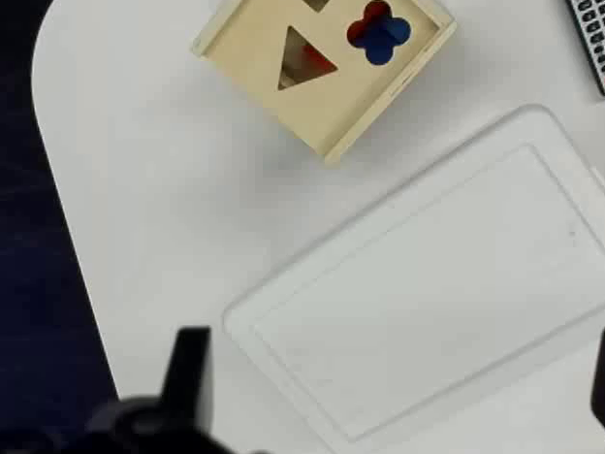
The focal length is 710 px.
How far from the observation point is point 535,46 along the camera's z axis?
641mm

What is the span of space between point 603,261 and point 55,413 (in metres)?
1.590

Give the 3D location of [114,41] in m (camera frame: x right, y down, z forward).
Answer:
(-0.179, -0.176, 0.682)

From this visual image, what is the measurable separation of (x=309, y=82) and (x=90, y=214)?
0.322 metres

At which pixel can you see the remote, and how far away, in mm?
[600,4], 604 mm

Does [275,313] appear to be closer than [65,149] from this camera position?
Yes

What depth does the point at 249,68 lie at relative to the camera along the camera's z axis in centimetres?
54.7

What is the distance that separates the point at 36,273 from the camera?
1.671 m

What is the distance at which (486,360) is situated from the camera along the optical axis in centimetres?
63.3

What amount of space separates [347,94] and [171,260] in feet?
1.005

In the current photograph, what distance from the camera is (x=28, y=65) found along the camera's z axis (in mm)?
1497

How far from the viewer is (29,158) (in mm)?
1571

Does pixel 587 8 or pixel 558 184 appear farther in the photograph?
pixel 587 8

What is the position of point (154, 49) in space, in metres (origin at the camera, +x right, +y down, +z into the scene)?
(-0.141, -0.167, 0.680)

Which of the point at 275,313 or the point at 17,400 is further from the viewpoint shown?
the point at 17,400

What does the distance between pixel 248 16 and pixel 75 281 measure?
1.274m

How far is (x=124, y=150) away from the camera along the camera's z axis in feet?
2.359

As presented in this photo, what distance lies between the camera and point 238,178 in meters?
0.715
